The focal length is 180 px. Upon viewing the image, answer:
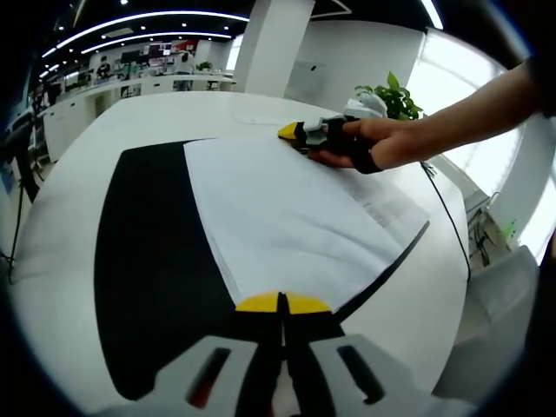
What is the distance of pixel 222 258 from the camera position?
133mm

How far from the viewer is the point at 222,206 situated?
0.576ft

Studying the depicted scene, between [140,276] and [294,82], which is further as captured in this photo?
[294,82]

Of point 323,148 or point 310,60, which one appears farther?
point 310,60

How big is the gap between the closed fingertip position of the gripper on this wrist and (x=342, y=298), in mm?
49

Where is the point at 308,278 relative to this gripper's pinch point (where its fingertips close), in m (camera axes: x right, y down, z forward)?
(0.019, -0.004, 0.021)

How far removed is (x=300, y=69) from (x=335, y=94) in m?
1.015

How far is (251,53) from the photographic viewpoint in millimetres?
1921

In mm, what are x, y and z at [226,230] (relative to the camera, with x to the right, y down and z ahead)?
(-47, 19, 154)

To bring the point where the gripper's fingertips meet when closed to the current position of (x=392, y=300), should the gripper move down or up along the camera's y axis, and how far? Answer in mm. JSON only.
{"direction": "down", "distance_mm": 32}

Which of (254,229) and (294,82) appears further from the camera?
(294,82)

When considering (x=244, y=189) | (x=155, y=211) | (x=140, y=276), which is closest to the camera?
(x=140, y=276)

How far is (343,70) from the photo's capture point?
2.177 metres

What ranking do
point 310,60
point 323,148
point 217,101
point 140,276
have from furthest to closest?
point 310,60
point 217,101
point 323,148
point 140,276

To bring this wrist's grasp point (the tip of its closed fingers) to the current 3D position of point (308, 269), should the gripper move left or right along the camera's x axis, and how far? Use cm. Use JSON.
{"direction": "right", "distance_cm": 2.0}

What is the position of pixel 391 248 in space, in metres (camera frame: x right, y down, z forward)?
(0.128, 0.046, 0.179)

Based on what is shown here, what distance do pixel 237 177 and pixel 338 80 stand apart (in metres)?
3.076

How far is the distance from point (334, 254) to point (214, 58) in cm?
768.3

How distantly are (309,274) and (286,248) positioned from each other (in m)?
0.030

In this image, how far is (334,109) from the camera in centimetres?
256.5

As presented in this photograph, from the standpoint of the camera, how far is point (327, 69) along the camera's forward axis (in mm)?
2360

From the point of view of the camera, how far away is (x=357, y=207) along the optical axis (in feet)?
0.745

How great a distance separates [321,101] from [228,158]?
311.0 cm

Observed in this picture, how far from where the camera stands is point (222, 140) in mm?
291

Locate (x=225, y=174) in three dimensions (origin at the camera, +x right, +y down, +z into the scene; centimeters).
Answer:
(-6.8, -4.3, 21.7)

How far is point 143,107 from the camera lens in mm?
408

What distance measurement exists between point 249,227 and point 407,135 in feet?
0.677
